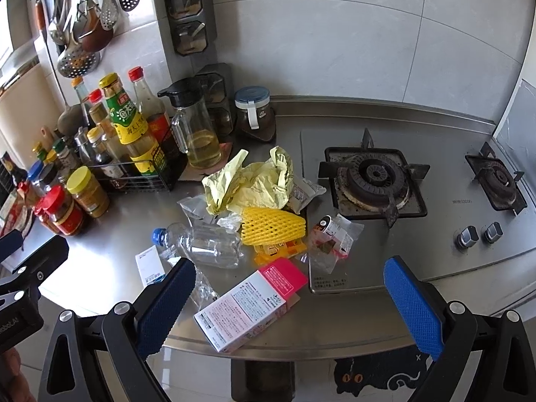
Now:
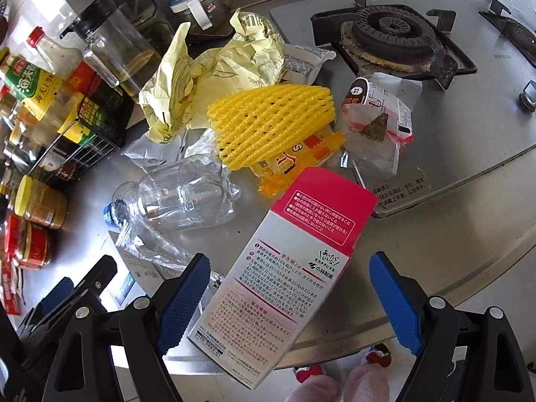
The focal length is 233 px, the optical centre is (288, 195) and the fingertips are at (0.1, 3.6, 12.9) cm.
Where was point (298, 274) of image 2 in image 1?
[260, 301]
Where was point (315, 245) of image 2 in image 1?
[272, 291]
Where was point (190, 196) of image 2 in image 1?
[218, 249]
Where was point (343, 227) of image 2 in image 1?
[287, 288]
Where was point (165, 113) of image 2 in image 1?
[219, 200]
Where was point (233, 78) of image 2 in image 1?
[260, 193]
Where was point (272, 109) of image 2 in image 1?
[274, 223]
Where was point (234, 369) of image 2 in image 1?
[213, 337]
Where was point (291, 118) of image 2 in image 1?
[282, 231]
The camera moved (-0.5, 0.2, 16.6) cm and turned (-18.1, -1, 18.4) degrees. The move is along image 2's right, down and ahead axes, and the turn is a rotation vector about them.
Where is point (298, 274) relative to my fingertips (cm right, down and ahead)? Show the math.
In image 1: (260, 301)
Lens distortion: too large to triangulate
Depth by eye ≈ 12.7 cm
Right of the camera ≈ 0.6 cm
Down from the camera ≈ 4.5 cm
From the fingertips = (right, down, depth) − fingertips = (0.6, 4.5, 12.7) − (0.1, 3.6, 12.9) = (0.5, 0.9, -0.2) cm
Between the fingers? yes
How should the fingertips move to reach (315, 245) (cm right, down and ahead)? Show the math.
In image 1: (272, 291)
Lens distortion: too large to triangulate
Depth by eye ≈ 13.1 cm
Right of the camera = (x − centre x) × depth ÷ focal length = (315 − 288) × 13.1 ÷ 233 = 1.5 cm
Down from the camera = (y − centre y) × depth ÷ focal length = (245 − 195) × 13.1 ÷ 233 = 2.8 cm
From the fingertips = (right, down, depth) − fingertips = (1.5, 2.8, 13.1) − (0.1, 3.6, 12.9) = (1.4, -0.8, 0.2) cm
Between the fingers? yes
